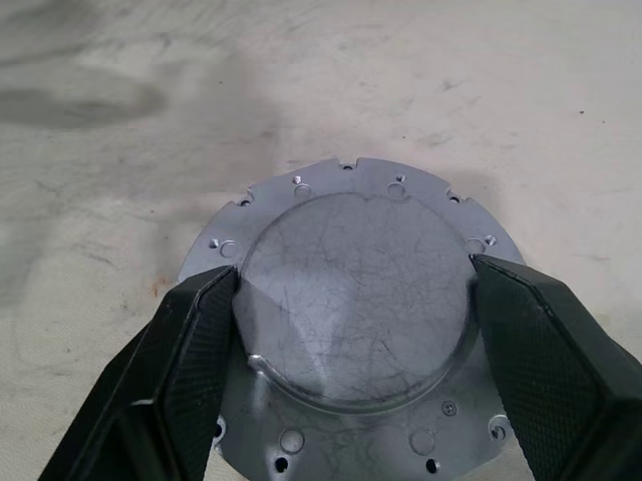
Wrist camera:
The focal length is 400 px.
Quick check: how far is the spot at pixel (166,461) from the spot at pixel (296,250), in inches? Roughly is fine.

2 in.

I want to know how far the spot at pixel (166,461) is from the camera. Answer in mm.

62 mm.

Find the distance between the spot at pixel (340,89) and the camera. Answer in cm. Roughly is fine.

17 cm.

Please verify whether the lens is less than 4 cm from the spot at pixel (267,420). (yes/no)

No.

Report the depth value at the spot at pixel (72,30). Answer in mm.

200 mm.

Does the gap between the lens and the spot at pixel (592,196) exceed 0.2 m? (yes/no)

No.

